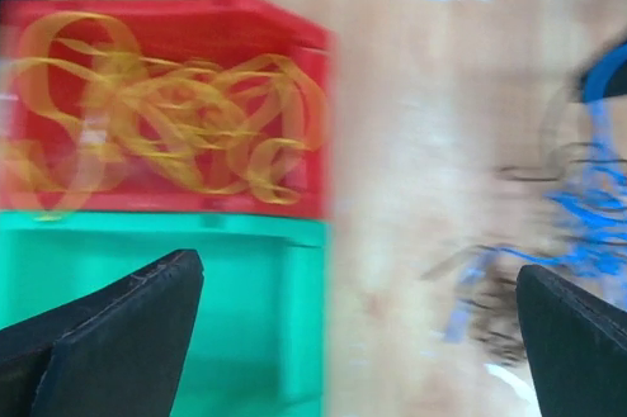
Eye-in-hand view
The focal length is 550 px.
Is the green tray at 249,393 less than 10 cm away from the gripper tips or not? -> No
